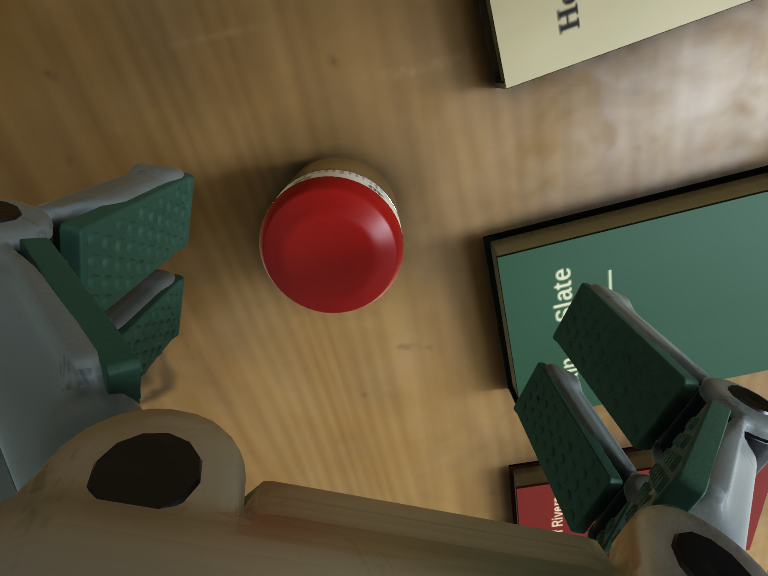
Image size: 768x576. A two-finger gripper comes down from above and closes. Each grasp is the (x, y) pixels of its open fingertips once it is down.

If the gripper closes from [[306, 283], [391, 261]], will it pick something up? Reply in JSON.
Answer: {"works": false, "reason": "too_narrow"}

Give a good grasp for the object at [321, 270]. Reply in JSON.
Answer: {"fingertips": [[247, 206], [421, 252]]}

